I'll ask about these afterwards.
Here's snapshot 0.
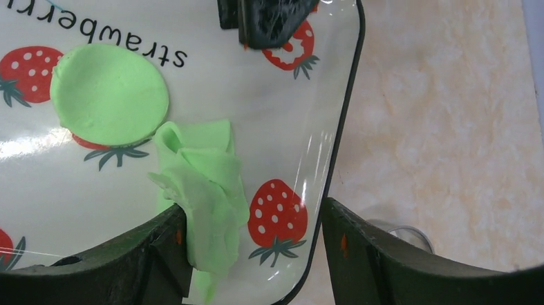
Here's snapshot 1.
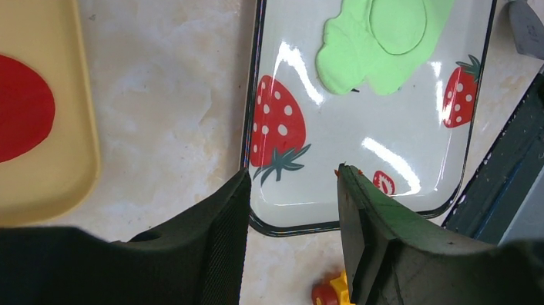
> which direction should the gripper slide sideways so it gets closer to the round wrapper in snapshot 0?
Left
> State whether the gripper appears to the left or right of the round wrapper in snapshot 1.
Left
